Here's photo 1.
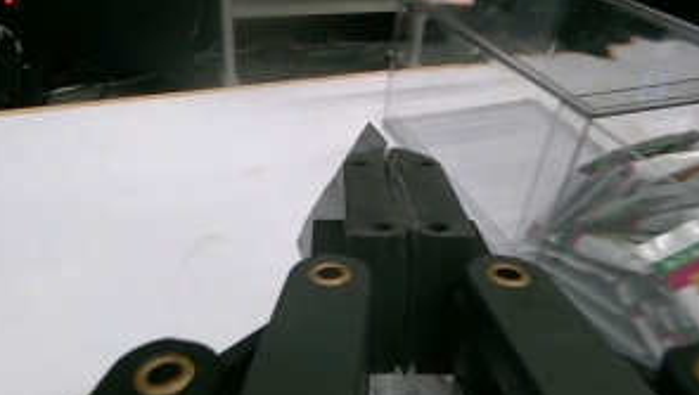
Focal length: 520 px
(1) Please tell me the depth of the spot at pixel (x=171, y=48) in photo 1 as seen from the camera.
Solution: 155 centimetres.
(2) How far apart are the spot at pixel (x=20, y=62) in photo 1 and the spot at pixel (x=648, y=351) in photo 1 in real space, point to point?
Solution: 173 centimetres.
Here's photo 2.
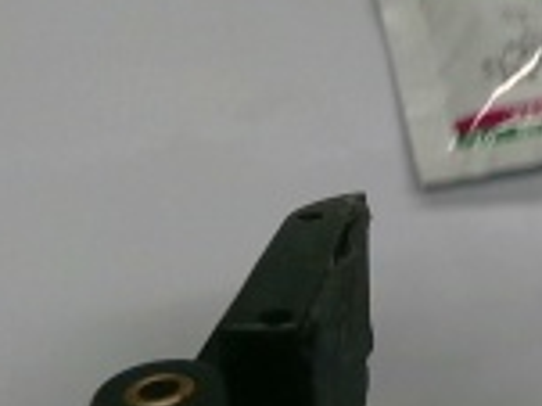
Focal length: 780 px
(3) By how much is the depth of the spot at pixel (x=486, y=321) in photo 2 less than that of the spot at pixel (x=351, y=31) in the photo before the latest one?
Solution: 208 centimetres.
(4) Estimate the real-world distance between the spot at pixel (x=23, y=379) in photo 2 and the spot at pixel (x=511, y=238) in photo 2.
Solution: 9 centimetres.
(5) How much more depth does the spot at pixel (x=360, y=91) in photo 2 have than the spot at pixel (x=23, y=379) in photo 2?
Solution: 4 centimetres.
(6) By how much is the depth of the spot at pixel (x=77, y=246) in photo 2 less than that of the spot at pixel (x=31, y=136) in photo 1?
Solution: 21 centimetres.
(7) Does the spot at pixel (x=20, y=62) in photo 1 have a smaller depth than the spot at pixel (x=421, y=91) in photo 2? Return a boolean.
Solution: False
